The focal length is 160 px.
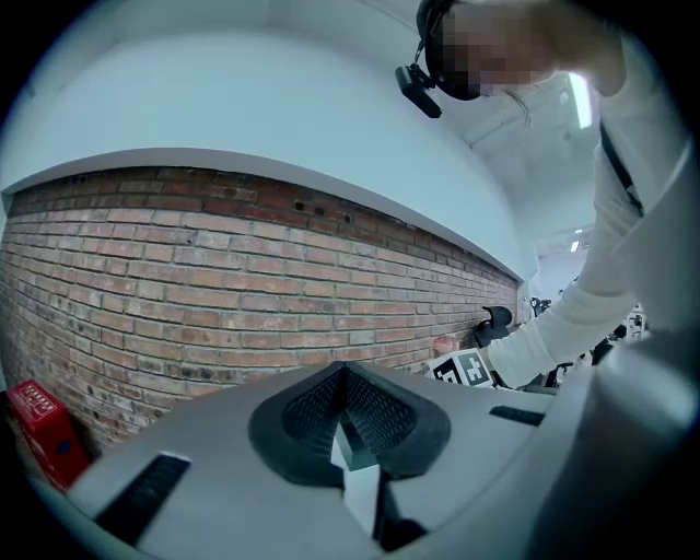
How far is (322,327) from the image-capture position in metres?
0.565

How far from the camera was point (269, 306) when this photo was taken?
492 mm

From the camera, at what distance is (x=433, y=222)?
0.734 m

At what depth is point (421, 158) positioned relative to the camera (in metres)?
0.763

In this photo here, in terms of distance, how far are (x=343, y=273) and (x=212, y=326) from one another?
47.9cm

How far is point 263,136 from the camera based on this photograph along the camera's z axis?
384mm

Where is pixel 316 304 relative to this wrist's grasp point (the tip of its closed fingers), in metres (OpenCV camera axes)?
(-0.126, 0.031, 0.455)

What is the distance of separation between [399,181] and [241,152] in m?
0.603

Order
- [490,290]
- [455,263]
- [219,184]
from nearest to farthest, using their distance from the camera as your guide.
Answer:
[219,184] → [455,263] → [490,290]

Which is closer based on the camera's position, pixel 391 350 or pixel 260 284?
pixel 260 284

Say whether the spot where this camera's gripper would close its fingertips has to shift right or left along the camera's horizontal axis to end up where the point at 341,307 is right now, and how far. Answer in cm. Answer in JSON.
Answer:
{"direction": "left", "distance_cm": 4.0}

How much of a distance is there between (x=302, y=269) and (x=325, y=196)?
317mm

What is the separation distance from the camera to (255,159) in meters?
0.387

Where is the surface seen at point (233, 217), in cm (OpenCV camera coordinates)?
(-38.8, -21.1, 46.1)

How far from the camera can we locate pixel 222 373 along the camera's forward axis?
15.63 inches

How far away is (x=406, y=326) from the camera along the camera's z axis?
2.476 ft

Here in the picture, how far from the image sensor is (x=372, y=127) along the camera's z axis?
0.611m

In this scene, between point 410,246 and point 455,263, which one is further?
point 455,263

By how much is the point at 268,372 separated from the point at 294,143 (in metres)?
0.752

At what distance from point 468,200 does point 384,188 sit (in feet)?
2.877

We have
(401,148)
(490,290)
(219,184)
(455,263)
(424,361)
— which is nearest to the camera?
(219,184)

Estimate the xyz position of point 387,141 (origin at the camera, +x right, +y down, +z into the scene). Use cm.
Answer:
(17.9, -66.9, 64.5)

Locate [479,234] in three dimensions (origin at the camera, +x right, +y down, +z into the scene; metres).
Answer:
(0.945, -0.336, 1.005)

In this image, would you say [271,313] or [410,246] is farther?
[410,246]

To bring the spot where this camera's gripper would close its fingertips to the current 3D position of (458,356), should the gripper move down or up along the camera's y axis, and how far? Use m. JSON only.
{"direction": "down", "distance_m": 0.063}

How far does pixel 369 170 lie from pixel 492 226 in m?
1.425

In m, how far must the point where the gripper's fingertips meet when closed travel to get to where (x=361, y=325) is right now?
0.546
